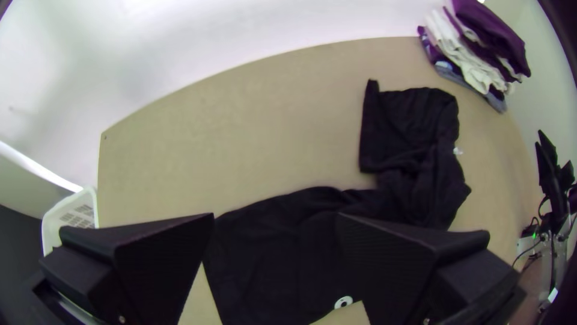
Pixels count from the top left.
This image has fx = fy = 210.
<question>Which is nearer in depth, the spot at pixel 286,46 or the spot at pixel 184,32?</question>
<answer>The spot at pixel 184,32</answer>
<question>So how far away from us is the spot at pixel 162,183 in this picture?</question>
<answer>33.5 cm</answer>
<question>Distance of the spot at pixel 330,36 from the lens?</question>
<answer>42.4 cm</answer>
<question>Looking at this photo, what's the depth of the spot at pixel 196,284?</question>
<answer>27.1 cm</answer>
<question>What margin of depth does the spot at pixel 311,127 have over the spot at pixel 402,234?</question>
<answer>28.7 cm</answer>
